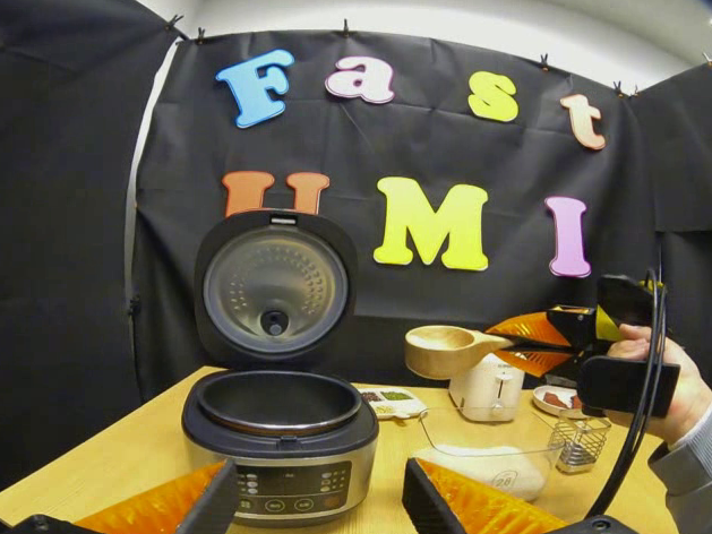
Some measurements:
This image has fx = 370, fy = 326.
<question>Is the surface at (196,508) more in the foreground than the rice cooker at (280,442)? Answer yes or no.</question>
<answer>Yes.</answer>
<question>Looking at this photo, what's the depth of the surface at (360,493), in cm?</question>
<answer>It's about 30.4 cm away.</answer>
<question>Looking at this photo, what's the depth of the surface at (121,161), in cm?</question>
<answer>I'd estimate 84.3 cm.</answer>
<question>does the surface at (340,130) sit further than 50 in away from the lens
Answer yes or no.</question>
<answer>No.</answer>
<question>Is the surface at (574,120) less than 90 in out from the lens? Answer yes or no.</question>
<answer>Yes.</answer>
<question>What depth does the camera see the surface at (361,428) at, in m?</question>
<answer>Approximately 0.329 m.</answer>
